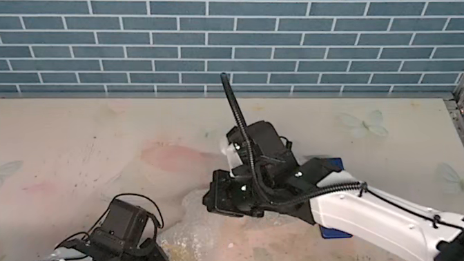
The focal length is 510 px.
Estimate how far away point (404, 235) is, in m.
0.540
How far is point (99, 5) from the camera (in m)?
1.076
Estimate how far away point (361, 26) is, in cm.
112.0
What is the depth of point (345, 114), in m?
1.219
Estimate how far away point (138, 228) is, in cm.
76.6
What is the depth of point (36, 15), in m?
1.095
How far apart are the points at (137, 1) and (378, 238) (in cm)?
71.8
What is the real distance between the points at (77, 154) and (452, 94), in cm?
92.9
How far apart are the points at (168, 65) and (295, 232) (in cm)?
48.7
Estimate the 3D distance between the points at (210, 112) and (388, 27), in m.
0.441
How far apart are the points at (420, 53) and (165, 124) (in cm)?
61.6
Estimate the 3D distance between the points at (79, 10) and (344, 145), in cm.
66.1
